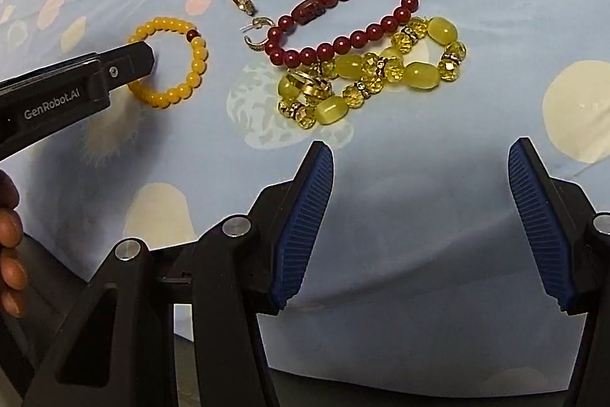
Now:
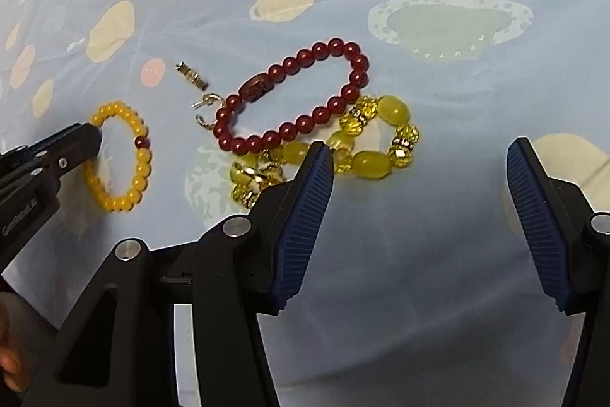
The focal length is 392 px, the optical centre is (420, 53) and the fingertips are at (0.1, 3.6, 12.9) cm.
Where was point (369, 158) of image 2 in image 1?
[421, 69]
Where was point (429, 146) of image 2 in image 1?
[475, 63]
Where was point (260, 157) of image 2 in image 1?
[311, 70]
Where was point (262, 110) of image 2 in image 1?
[313, 31]
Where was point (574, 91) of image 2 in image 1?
[604, 26]
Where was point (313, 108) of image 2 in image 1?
[367, 25]
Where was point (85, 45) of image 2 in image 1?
out of view
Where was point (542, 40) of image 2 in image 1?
out of view
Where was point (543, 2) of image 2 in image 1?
out of view
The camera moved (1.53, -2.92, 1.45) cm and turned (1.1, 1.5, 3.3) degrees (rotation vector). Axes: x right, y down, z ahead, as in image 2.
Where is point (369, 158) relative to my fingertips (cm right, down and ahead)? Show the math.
Same point in image 1: (421, 69)
Lens distortion: small
With the camera's turn undone = (421, 69) rotated by (-1.1, -1.5, -3.3) degrees = (412, 77)
Shift in y = 77 - 158 = -81 px
Pixels from centre = 77 - 53 = 24 px
Depth = (focal length * move down - pixels from centre * move ahead) / shift = (392 * (-2.92) - 24 * 1.45) / (-81) = (-1144.64 - 34.8) / (-81) = -1179.44 / (-81) = 14.6 cm
Right of the camera = (x - centre x) * depth / focal length = (369 - 420) * 14.6 / 392 = -1.9 cm
Down from the camera = (y - centre y) * depth / focal length = (158 - 53) * 14.6 / 392 = 3.9 cm
Offset = (right, down, depth) - fingertips = (-1.9, 3.9, 14.6) - (0.1, 3.6, 12.9) = (-2.0, 0.3, 1.7) cm
Would the fingertips close on that exact spot? maybe
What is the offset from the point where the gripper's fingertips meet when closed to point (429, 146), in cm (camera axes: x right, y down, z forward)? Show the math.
Same point in image 1: (475, 63)
Lens distortion: small
With the camera's turn undone = (475, 63) rotated by (-1.1, -1.5, -3.3) degrees = (465, 68)
Shift in y = 68 - 146 = -78 px
Pixels from centre = 68 - 53 = 15 px
Depth = (focal length * move down - pixels from centre * move ahead) / shift = (392 * (-2.92) - 15 * 1.45) / (-78) = (-1144.64 - 21.75) / (-78) = -1166.39 / (-78) = 15.0 cm
Right of the camera = (x - centre x) * depth / focal length = (429 - 420) * 15.0 / 392 = 0.3 cm
Down from the camera = (y - centre y) * depth / focal length = (146 - 53) * 15.0 / 392 = 3.6 cm
Offset = (right, down, depth) - fingertips = (0.3, 3.6, 15.0) - (0.1, 3.6, 12.9) = (0.2, 0.0, 2.1) cm
Would the fingertips close on that exact spot? no
